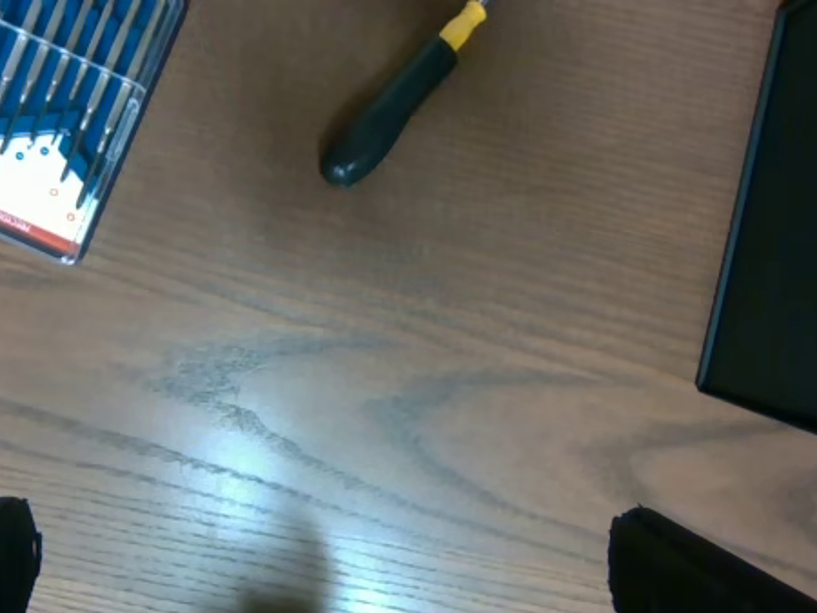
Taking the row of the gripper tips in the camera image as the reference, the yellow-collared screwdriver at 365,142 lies above it.
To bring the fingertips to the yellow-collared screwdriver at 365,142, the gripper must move 17 millimetres right, 32 millimetres up and 192 millimetres forward.
